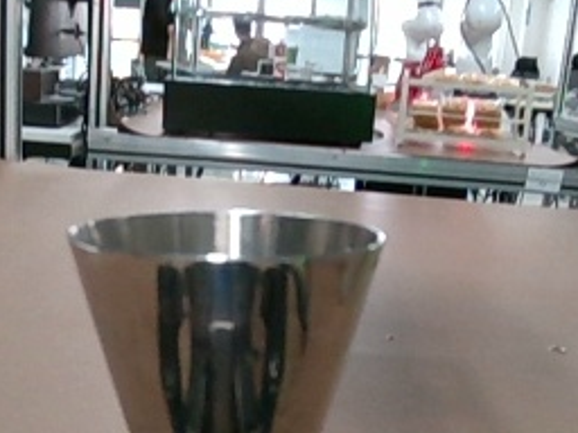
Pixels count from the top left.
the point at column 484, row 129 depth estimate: 7.4 ft
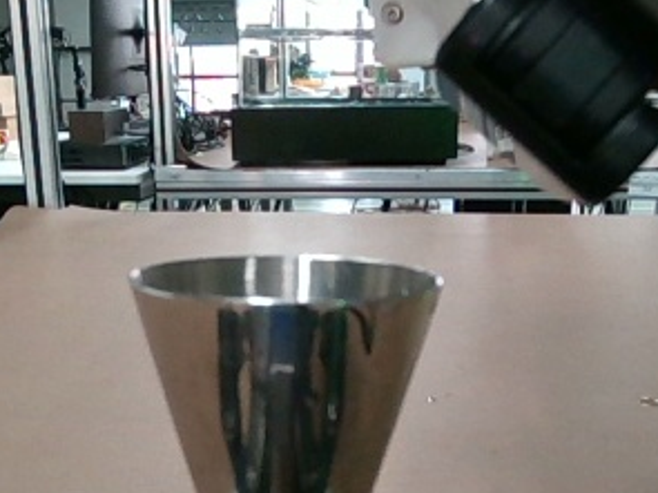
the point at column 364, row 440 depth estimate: 0.4 ft
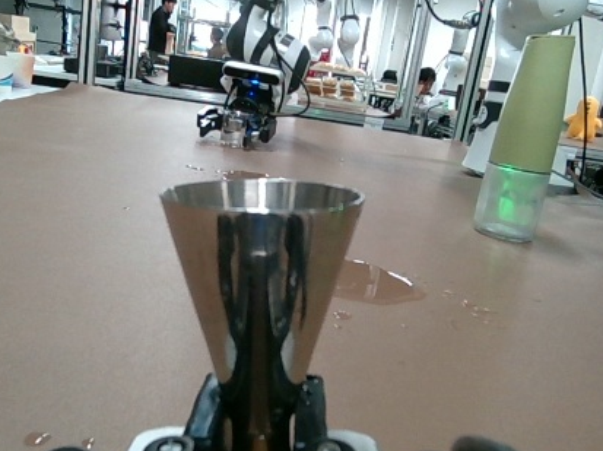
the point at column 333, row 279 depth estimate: 0.4 ft
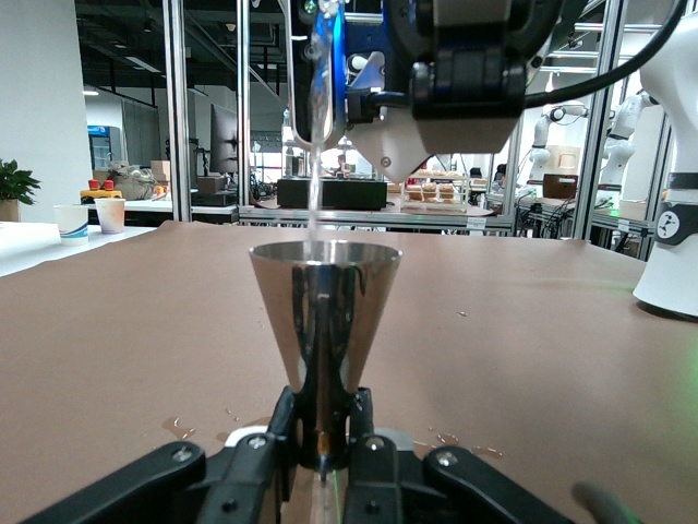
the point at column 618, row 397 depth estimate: 1.1 ft
